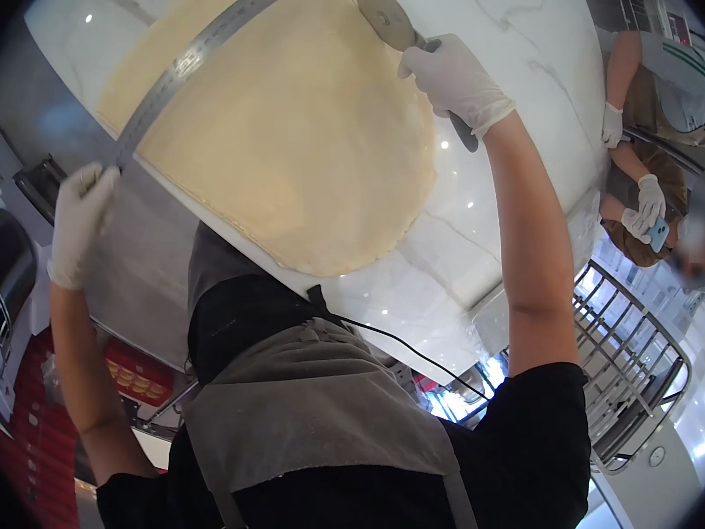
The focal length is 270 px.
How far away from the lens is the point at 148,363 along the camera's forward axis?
134.1 cm

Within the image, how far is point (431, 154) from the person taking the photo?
0.354m

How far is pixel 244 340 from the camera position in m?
0.355

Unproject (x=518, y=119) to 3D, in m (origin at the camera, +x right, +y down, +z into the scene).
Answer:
(0.145, -0.127, 0.179)

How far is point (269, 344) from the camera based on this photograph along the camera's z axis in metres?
0.340

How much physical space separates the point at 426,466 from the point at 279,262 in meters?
0.313

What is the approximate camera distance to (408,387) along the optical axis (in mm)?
2238

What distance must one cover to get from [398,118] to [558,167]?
1.489ft

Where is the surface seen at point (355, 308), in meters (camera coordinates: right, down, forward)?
(0.006, 0.082, 0.495)

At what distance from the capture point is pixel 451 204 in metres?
0.424

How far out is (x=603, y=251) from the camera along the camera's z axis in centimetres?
155.6

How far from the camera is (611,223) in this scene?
2.014 ft

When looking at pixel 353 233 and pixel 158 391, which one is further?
pixel 158 391

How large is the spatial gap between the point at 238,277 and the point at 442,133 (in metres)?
0.405

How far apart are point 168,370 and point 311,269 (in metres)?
1.829

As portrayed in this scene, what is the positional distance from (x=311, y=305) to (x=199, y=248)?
0.972ft

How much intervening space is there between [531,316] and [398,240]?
23.8 centimetres

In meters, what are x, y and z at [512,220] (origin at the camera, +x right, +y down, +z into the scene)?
(0.162, -0.044, 0.237)

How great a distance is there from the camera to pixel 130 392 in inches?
51.48
